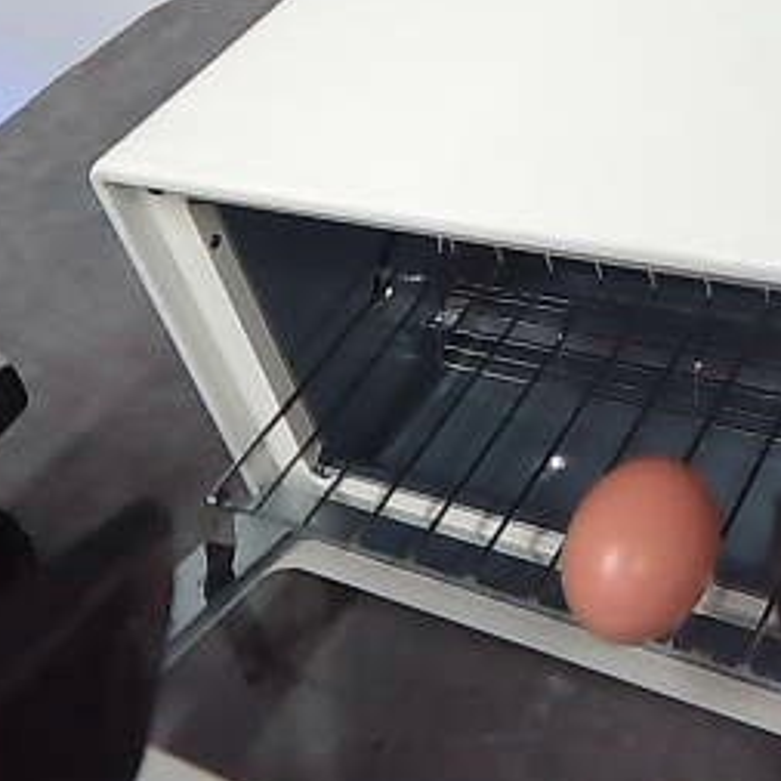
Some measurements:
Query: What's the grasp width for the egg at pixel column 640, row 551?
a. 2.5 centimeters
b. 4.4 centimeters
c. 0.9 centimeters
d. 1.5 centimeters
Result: b. 4.4 centimeters
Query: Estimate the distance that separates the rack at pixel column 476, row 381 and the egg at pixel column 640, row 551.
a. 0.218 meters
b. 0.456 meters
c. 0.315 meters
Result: a. 0.218 meters
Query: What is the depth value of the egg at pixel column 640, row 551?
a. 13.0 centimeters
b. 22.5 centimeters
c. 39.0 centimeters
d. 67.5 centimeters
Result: c. 39.0 centimeters
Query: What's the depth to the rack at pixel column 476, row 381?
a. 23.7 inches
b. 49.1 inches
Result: a. 23.7 inches
